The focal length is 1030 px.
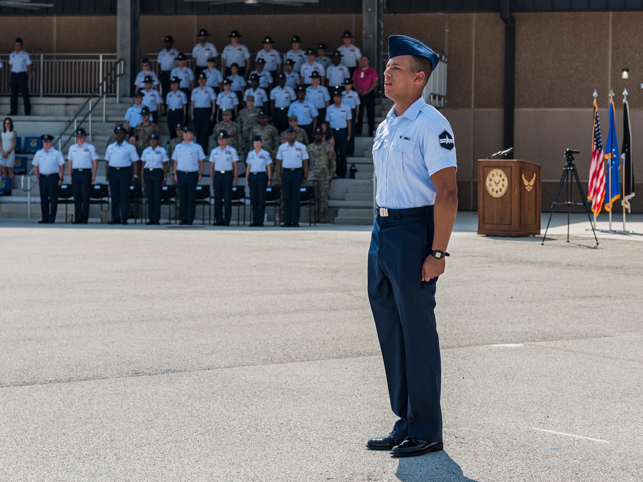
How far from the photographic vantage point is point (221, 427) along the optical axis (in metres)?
5.42

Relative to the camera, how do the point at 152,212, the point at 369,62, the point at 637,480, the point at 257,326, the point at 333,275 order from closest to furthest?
1. the point at 637,480
2. the point at 257,326
3. the point at 333,275
4. the point at 152,212
5. the point at 369,62

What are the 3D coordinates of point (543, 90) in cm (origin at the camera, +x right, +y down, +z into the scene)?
(560, -381, 2632)

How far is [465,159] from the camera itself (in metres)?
26.7

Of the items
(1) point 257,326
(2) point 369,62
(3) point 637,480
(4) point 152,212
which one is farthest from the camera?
(2) point 369,62

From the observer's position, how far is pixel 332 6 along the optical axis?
27.6 metres

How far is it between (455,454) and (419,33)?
22.9m

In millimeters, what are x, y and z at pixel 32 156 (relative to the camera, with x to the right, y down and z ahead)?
(-7053, -2058, 24914)

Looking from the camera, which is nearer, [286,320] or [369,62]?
[286,320]

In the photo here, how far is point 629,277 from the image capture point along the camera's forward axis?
12.1 m

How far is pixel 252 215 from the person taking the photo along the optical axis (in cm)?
2080

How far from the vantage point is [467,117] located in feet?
87.6

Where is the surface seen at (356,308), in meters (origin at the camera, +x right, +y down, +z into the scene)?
(0.33, 0.63, 9.56)

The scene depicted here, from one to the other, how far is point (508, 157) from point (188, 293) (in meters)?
17.5

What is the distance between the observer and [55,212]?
71.1 ft

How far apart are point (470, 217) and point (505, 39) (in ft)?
17.4

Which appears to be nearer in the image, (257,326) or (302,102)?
(257,326)

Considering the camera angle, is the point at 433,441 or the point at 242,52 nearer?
the point at 433,441

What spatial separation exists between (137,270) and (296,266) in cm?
198

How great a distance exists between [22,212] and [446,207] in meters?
19.6

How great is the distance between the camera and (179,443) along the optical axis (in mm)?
5092

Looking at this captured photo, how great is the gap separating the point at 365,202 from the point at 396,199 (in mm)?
16784

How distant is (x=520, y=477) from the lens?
4.62m
